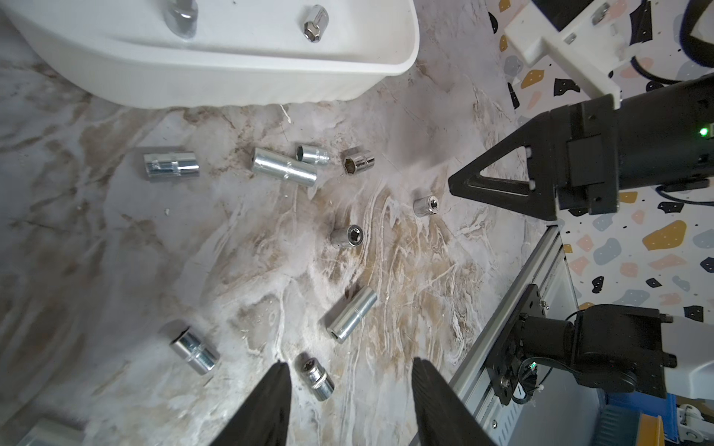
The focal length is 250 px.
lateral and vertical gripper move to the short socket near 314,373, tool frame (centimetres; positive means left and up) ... 2.7, -7.8
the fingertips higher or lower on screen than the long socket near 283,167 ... lower
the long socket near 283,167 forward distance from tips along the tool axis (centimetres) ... 11.8
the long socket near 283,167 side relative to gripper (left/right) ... left
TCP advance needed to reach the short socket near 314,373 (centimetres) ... 5.5
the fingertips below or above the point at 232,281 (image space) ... below
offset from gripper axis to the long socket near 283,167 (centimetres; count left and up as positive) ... 5.0, 4.5
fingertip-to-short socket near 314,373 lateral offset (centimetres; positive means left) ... 2.7
